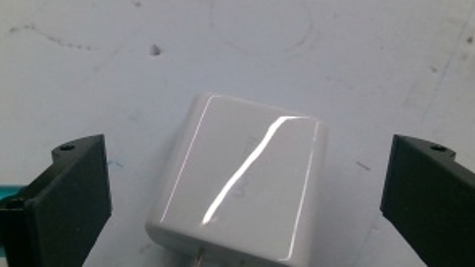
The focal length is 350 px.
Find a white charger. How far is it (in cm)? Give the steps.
Pixel: (233, 217)
Opposite edges: (164, 188), (310, 228)
Apparent span = sqrt((310 - 164)**2 + (228 - 188)**2) = 151 px
Real span ~ 4.2 cm
Depth = focal length * real span / apparent span = 350 * 4.2 / 151 = 9.7 cm
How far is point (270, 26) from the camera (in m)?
0.169
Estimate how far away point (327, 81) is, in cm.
15.4
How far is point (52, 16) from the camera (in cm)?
16.9
